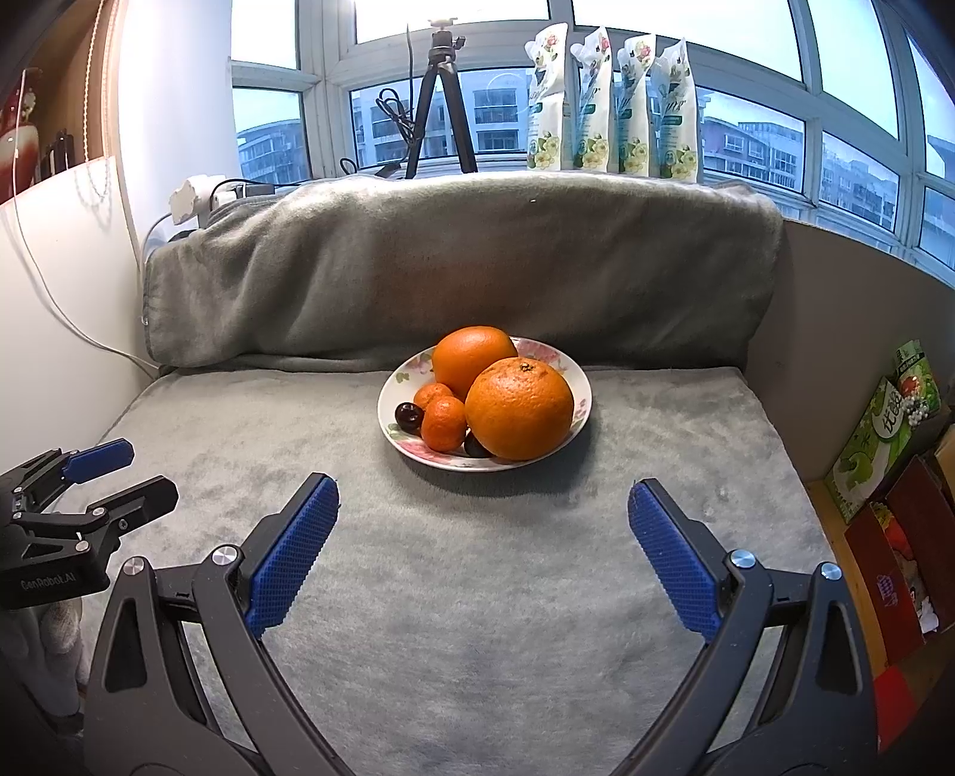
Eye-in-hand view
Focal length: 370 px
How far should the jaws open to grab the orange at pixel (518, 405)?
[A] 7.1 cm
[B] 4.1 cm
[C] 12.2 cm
A
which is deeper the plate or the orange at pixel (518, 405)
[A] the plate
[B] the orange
A
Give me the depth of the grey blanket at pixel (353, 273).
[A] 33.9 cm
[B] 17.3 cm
A
